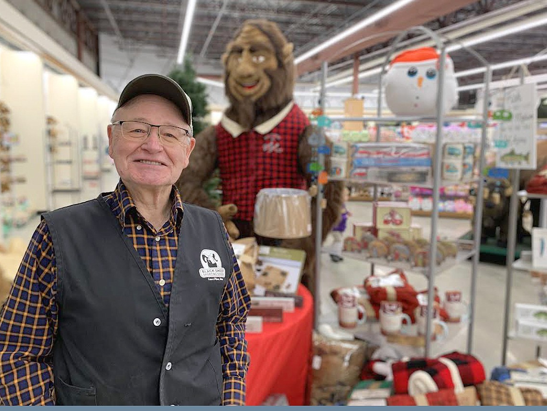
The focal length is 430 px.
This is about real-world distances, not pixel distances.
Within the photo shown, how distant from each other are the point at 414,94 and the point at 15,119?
4029 mm

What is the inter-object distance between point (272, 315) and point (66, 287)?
1.15 meters

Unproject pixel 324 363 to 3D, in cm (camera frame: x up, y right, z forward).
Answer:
(-84, 27, 230)

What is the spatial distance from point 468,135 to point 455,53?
8565 mm

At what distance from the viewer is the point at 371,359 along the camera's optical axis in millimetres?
2372

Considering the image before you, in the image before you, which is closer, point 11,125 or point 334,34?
point 11,125

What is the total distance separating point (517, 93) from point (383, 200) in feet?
3.21

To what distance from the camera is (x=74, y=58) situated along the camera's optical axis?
7117mm

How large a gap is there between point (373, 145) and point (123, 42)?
1219 centimetres

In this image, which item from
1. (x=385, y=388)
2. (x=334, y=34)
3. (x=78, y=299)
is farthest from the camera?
(x=334, y=34)

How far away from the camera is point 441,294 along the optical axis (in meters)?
4.54

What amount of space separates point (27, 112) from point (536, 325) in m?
5.09

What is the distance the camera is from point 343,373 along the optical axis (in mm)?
2318

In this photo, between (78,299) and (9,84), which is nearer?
(78,299)

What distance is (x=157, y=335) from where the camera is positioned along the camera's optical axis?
81cm

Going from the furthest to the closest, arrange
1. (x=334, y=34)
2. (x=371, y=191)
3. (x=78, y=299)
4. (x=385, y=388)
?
(x=334, y=34) > (x=371, y=191) > (x=385, y=388) > (x=78, y=299)

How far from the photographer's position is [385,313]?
2525mm

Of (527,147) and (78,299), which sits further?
(527,147)

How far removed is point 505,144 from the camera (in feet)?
8.44

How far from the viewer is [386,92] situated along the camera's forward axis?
267 cm

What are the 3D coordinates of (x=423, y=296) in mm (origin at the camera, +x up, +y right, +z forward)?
(-588, 968, 2808)

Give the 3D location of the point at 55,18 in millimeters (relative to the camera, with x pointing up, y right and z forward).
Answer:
(3506, -4100, 8168)

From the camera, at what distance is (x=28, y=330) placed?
0.77m
